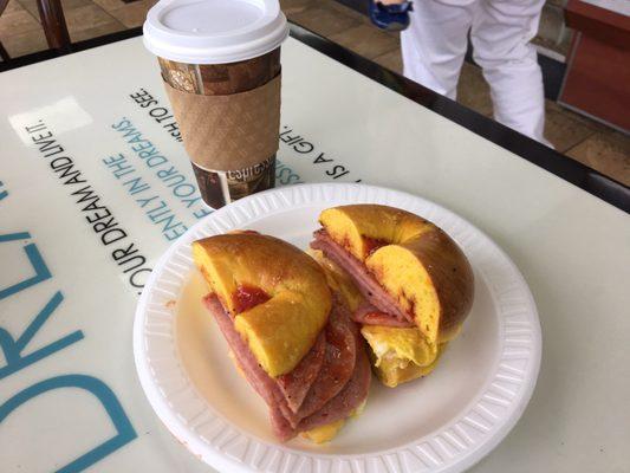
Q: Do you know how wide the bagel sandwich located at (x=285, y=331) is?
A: 6.0 cm.
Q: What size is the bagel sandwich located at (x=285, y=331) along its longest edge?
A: 11.1 cm.
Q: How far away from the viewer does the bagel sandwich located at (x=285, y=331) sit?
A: 40.2 cm.
